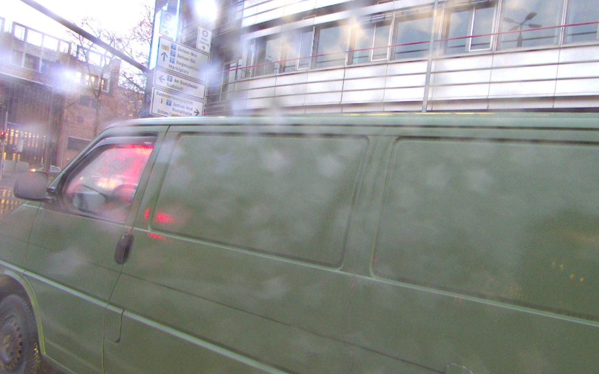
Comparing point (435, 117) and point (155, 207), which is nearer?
point (435, 117)

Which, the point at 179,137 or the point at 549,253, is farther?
the point at 179,137

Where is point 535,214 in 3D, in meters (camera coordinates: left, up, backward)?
(-0.76, -0.09, -1.27)

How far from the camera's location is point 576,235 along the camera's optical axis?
1.08 metres

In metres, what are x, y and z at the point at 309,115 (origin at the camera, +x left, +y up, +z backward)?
(-0.05, 0.31, -1.82)

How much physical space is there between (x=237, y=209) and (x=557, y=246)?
1.16m

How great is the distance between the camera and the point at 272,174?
5.44ft

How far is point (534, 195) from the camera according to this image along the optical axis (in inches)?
44.9

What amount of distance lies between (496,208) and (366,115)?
0.64 meters

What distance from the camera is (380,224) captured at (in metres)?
1.45

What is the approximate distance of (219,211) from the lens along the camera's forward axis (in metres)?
1.80

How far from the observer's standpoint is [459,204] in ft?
4.53

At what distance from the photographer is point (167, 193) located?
6.93ft

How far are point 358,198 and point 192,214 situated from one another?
900 mm

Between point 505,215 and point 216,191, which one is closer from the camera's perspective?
point 505,215

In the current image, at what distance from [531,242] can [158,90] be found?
16117mm

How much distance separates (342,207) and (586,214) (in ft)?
2.68

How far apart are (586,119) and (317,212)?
0.93 metres

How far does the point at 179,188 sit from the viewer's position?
6.74 ft

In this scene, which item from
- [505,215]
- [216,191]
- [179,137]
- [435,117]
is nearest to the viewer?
[505,215]

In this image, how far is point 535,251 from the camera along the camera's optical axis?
1.21 metres

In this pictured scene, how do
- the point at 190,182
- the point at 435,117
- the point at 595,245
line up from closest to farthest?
the point at 595,245
the point at 435,117
the point at 190,182

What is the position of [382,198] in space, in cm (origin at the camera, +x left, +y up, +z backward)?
(-29, -4, -138)
